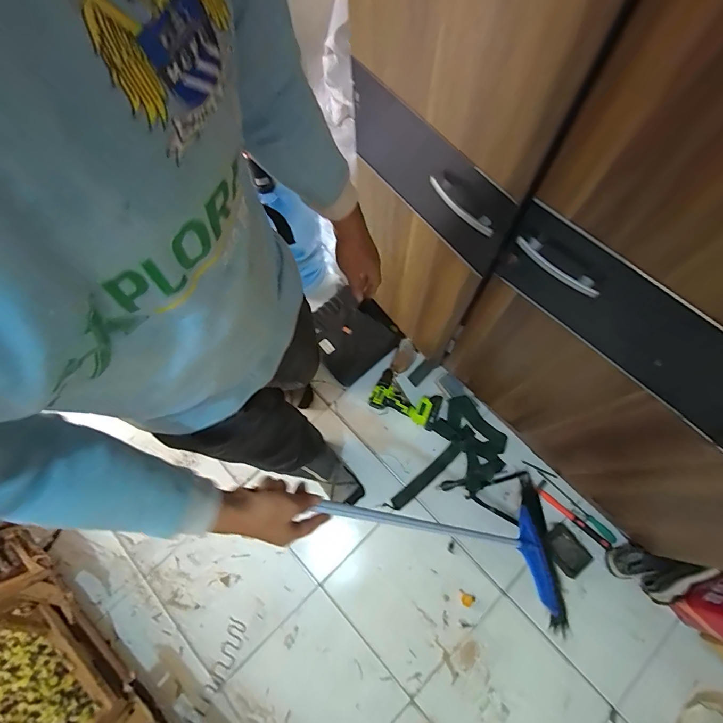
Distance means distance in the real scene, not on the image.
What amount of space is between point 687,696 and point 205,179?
1630 millimetres

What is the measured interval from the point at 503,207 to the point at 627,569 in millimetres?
1133

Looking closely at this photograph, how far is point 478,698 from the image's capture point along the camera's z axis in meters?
1.089

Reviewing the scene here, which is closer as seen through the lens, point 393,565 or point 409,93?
point 409,93

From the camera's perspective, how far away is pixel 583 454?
1.008 metres

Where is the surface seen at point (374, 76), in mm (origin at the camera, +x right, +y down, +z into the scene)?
(20, -464, 641)

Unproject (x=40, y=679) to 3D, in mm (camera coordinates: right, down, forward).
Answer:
(-832, 825, 1019)

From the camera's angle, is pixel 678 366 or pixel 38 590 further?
pixel 38 590

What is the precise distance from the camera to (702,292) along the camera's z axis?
0.588 metres

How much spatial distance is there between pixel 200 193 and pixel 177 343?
0.122m

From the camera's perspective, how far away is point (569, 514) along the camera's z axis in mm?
1245

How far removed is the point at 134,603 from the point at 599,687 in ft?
4.518

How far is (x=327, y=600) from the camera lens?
1.194 metres

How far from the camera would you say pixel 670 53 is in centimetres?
36.0

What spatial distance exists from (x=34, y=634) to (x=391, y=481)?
1.061 m

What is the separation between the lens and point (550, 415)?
101.3cm

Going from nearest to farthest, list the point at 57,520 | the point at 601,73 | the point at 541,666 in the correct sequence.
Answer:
the point at 57,520 < the point at 601,73 < the point at 541,666

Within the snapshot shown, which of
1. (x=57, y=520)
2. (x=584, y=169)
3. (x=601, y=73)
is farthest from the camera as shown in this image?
(x=584, y=169)

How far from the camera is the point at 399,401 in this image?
1.325m

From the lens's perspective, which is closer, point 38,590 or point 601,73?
point 601,73

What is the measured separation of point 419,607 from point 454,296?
3.030ft

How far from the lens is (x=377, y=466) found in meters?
1.315

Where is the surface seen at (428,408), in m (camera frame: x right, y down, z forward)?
(0.223, 0.157, 1.312)
